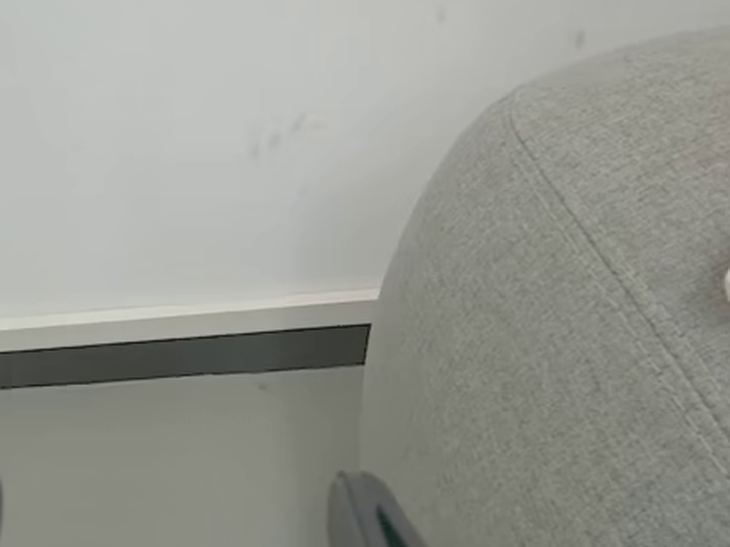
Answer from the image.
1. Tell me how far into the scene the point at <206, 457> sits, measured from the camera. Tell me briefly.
I'd estimate 61.7 centimetres.
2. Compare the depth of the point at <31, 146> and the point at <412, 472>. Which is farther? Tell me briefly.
The point at <31, 146> sits farther back.
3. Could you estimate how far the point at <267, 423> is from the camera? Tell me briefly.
64.9 centimetres, roughly.
